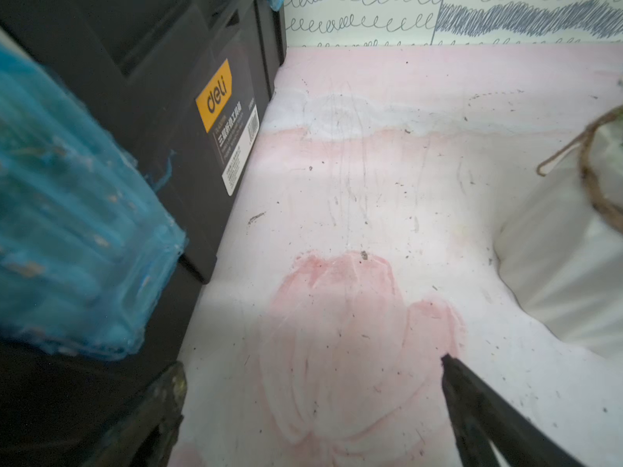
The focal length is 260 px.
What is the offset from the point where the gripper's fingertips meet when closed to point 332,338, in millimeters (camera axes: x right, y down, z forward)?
(10, 6, 50)

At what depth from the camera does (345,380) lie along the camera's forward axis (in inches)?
5.32

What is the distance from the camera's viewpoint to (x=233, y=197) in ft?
0.623

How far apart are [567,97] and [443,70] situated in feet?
0.378

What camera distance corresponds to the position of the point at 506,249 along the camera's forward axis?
155mm

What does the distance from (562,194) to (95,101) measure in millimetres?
179

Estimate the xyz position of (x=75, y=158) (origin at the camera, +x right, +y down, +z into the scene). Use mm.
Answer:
(-55, -16, 62)

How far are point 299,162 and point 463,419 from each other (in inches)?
7.33

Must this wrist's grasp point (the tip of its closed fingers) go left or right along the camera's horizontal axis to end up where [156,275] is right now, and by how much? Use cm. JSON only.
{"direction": "left", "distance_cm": 5.3}

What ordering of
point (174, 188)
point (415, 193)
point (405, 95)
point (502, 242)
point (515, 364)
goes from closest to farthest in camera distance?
point (174, 188) < point (515, 364) < point (502, 242) < point (415, 193) < point (405, 95)

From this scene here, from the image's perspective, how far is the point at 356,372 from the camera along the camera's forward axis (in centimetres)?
13.7

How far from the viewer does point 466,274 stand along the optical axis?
160mm

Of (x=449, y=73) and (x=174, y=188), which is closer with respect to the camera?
(x=174, y=188)

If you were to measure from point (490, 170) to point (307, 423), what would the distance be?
0.679 ft

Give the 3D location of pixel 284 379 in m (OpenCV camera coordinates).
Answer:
(-0.014, 0.071, 0.137)

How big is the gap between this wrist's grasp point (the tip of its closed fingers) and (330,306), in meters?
0.060

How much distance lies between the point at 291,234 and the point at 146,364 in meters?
0.104

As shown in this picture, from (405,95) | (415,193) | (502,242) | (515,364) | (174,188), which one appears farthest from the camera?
(405,95)

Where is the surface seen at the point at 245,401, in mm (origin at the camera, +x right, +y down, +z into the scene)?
(-33, 79, 133)

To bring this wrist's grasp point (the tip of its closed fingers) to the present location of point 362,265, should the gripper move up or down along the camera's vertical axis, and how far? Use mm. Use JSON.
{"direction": "up", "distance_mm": 29}

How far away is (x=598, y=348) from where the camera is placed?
129 mm

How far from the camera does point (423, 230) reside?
0.178 m

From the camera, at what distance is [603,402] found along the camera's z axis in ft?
0.402

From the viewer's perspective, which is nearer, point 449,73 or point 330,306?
point 330,306

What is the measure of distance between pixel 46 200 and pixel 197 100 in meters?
0.093

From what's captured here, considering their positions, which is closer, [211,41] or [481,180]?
[211,41]

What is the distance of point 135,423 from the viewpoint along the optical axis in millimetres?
70
